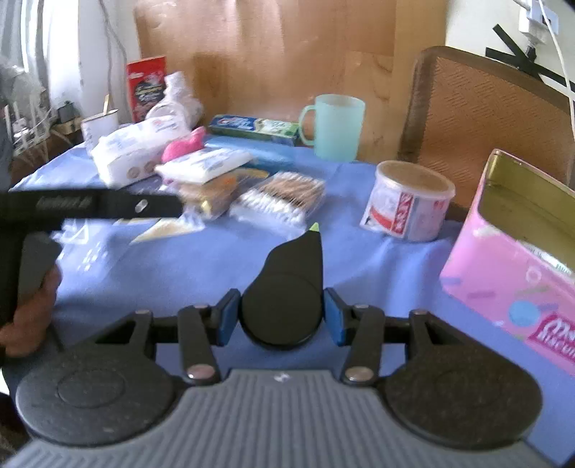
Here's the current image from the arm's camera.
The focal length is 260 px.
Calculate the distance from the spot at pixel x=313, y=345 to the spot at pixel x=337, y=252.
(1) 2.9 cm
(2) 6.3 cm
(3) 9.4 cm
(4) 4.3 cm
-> 3
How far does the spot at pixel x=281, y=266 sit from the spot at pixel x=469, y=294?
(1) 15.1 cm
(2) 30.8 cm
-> 1
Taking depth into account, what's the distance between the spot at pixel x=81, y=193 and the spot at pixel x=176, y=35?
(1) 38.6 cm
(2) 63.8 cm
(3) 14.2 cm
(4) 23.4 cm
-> 2
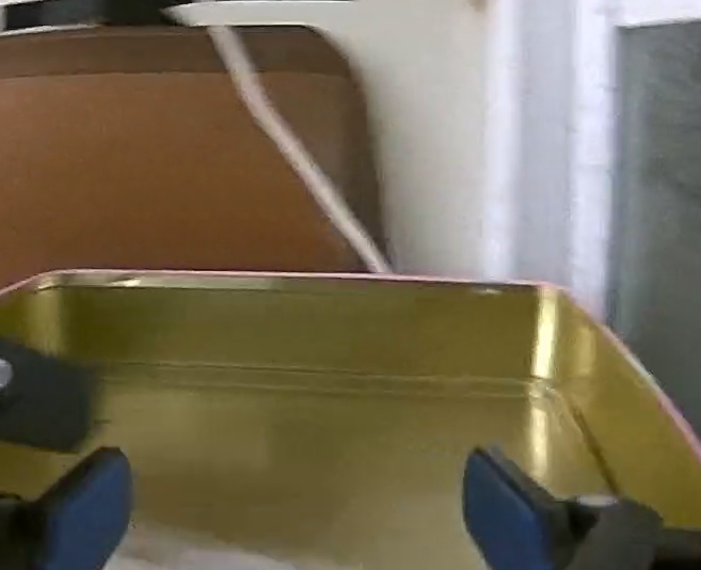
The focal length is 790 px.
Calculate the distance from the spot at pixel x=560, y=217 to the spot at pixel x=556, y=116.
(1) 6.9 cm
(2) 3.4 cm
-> 1
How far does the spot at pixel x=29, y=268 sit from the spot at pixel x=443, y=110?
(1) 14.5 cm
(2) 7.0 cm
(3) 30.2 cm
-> 3
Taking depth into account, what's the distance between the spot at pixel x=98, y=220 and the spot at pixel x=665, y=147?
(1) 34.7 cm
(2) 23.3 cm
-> 1
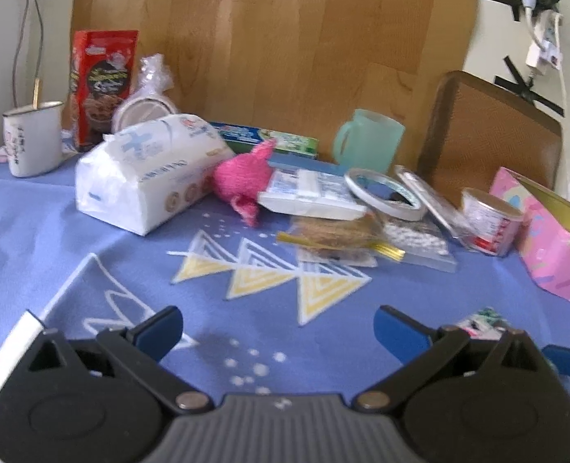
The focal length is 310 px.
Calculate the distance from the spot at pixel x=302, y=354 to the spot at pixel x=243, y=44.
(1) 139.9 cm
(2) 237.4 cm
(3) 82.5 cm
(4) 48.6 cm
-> 4
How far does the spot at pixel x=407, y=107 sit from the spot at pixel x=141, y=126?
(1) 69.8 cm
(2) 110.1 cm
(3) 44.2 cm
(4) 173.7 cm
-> 3
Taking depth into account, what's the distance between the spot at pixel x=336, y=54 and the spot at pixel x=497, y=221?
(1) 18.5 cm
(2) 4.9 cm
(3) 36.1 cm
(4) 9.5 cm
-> 3
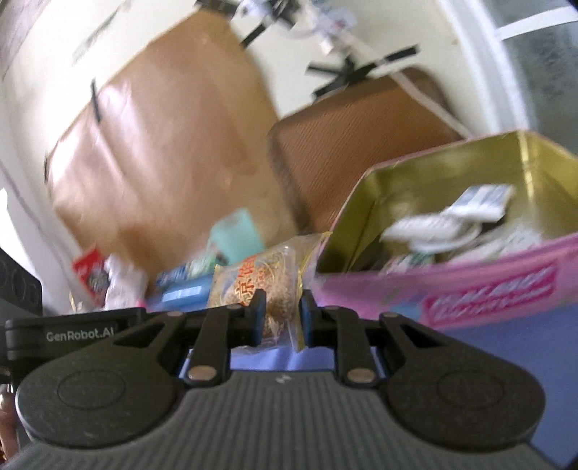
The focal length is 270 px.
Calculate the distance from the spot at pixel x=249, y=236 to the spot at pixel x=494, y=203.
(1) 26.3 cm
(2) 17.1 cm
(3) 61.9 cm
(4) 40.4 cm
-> 4
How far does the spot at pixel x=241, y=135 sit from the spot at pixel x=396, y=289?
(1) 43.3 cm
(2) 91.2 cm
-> 1
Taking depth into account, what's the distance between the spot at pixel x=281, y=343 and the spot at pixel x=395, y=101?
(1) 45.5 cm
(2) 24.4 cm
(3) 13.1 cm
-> 1
